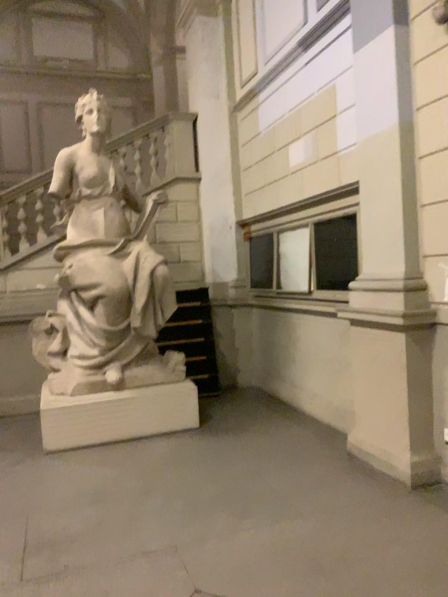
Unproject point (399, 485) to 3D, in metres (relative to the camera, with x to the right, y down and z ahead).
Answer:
(1.29, 1.42, 3.65)

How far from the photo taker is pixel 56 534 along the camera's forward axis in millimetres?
3172

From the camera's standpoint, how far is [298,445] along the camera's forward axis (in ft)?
14.9

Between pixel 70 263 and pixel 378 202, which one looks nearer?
pixel 378 202

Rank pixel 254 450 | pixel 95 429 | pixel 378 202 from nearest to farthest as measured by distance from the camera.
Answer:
pixel 378 202, pixel 254 450, pixel 95 429

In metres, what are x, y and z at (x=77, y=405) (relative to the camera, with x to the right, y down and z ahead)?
(-1.42, 1.11, 4.83)

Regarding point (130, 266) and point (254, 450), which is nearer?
point (254, 450)

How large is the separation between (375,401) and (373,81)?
2640 mm

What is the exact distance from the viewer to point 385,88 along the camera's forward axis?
12.8ft

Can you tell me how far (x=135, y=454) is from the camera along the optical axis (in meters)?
4.50

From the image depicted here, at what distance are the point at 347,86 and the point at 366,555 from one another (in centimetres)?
381

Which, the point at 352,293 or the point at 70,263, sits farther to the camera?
the point at 70,263

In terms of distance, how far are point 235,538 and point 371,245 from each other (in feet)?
8.18

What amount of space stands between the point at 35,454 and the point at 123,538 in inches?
74.7

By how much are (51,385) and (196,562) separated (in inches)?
108

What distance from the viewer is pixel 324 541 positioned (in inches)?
116

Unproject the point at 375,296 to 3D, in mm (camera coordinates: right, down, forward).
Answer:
(1219, 34, 3973)

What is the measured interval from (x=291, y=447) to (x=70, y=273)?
8.90 feet

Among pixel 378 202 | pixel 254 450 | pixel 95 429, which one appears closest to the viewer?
pixel 378 202

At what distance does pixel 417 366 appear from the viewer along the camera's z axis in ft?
12.1

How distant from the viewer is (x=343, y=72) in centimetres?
462

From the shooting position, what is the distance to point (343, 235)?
4.82 meters

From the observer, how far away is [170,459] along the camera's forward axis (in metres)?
4.35
